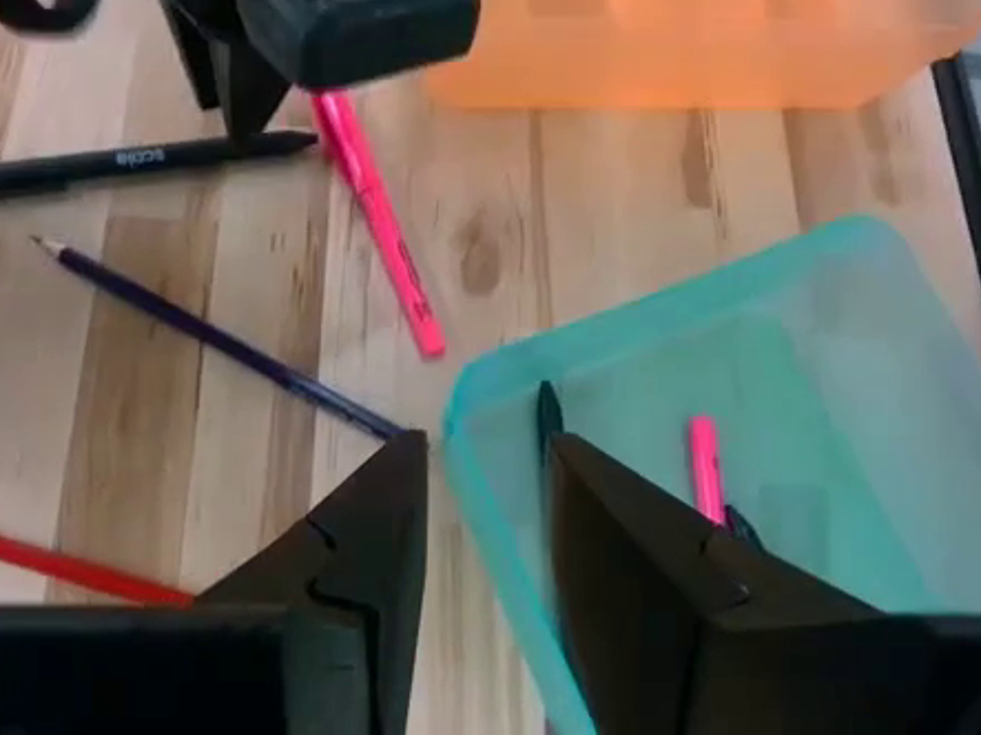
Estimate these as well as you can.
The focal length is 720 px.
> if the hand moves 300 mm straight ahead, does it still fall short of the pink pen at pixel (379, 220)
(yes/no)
no
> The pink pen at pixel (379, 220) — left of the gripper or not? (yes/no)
yes
